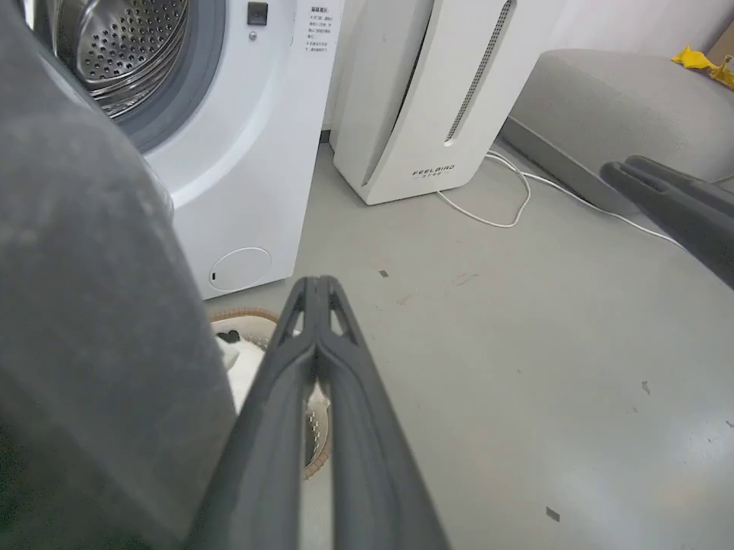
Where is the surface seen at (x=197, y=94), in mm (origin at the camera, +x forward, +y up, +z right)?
(402, 209, -195)

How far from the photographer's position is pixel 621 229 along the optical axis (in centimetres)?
129.5

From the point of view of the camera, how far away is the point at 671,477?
719 mm

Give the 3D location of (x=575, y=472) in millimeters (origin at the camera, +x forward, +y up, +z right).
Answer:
(671, -337, 352)

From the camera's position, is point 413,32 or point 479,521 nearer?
point 479,521

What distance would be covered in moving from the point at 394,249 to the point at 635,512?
65.6cm

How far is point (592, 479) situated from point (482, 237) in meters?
0.596

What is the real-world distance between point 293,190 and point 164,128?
0.664 ft

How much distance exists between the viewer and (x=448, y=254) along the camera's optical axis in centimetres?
96.6

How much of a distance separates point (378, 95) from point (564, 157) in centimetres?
89.5

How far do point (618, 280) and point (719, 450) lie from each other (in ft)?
1.473

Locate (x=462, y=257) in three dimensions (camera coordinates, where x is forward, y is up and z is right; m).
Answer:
(0.973, 0.045, 0.236)

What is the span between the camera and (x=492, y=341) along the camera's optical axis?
81.5cm

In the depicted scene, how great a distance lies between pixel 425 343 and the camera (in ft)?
2.500

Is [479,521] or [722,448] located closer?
[479,521]

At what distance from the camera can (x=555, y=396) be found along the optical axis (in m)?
0.765

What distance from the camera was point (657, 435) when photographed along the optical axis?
77.5cm

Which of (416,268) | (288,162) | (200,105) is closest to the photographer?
(200,105)

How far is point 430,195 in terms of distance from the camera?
1121mm

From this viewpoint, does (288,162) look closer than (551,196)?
Yes

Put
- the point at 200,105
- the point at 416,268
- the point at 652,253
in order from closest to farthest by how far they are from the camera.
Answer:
the point at 200,105
the point at 416,268
the point at 652,253

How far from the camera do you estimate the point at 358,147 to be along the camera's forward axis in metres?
0.962

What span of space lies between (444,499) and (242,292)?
0.483 metres
